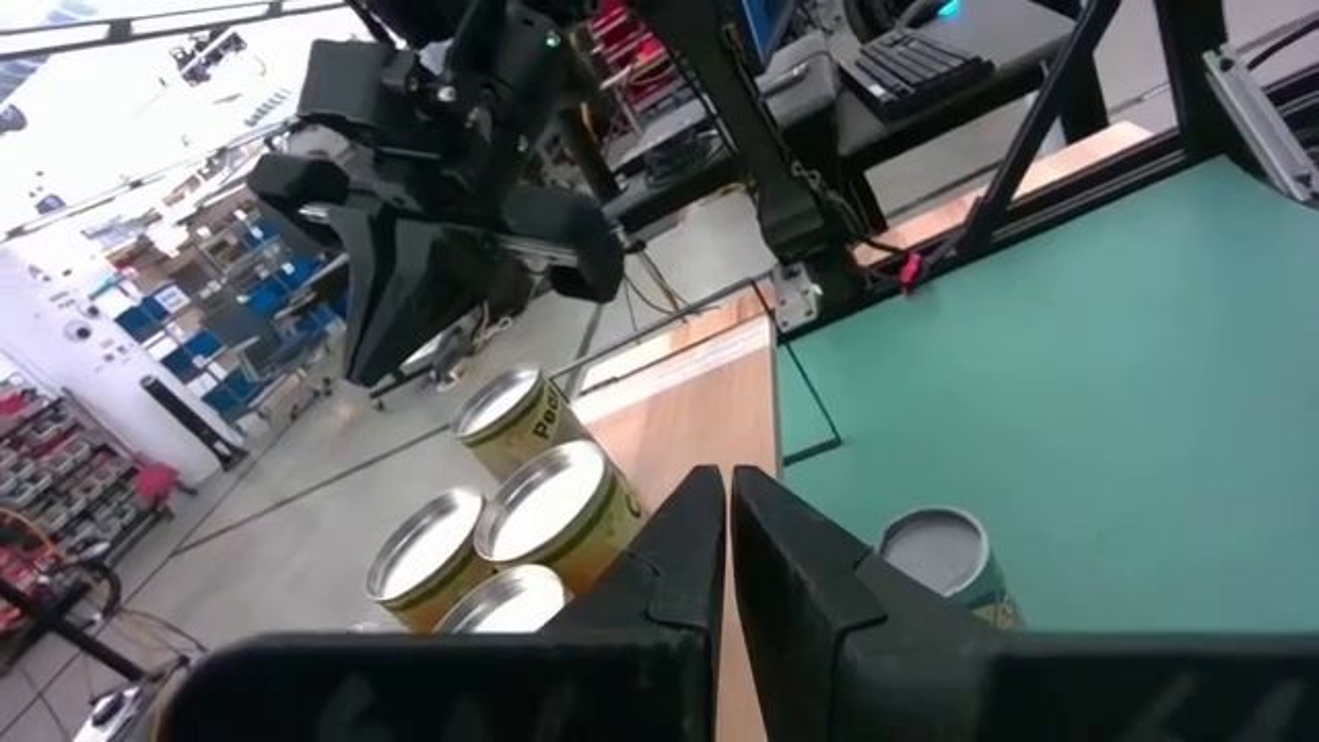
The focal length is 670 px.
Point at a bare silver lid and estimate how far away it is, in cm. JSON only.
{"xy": [419, 549], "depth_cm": 31.2}
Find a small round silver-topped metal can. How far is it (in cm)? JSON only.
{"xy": [516, 421], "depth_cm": 39.2}
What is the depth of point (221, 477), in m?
5.28
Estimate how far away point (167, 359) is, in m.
5.14
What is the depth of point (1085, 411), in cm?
48.0
